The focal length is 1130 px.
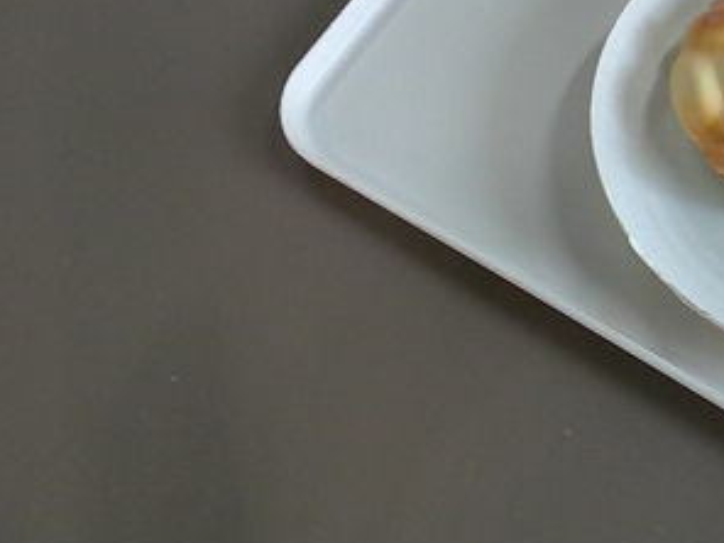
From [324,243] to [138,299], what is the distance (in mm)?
81

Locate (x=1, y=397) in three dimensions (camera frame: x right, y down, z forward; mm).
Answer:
(-147, 51, 464)

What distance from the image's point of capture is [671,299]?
1.363ft

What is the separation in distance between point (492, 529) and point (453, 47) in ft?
0.665

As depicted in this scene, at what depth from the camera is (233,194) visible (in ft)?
1.568

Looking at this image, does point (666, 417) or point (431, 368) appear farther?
point (431, 368)

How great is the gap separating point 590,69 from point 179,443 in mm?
223

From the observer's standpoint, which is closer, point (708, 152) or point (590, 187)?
point (708, 152)

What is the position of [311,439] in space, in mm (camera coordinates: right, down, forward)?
(-19, 62, 427)

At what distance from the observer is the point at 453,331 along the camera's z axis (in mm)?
431

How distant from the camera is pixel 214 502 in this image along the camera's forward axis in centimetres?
42.6

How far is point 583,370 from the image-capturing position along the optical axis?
41.4 centimetres

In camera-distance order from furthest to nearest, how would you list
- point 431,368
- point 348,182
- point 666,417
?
1. point 348,182
2. point 431,368
3. point 666,417

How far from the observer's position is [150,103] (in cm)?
50.7

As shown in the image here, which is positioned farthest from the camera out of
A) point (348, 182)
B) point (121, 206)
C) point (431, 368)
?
point (121, 206)

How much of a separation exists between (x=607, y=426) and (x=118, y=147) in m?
0.244

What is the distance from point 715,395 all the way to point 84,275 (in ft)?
0.841

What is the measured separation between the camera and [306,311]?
448mm

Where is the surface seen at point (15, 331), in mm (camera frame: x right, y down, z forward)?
(-145, 25, 474)

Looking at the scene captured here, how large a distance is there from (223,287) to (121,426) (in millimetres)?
68

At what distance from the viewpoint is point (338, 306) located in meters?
0.446

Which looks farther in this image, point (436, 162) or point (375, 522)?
point (436, 162)

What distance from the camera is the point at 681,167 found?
16.95 inches
